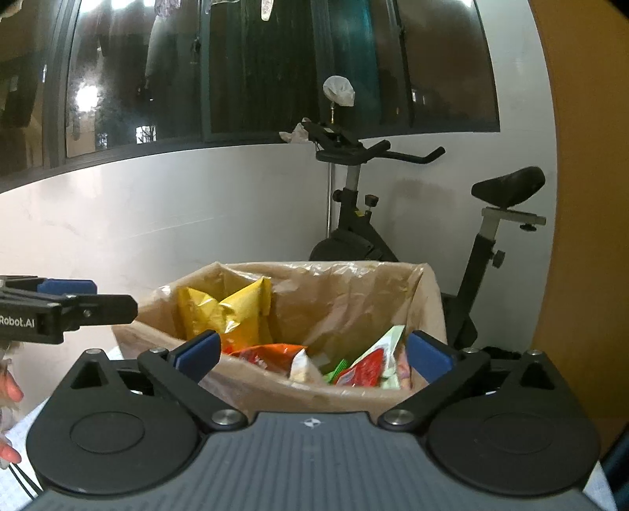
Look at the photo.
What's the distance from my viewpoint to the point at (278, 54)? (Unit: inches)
54.6

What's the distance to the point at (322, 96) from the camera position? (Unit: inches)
61.3

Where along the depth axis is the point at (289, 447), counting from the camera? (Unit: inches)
1.9

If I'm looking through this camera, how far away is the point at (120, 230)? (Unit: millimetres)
967

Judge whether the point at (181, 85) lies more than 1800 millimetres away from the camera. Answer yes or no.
no

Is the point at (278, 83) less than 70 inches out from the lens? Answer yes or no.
yes

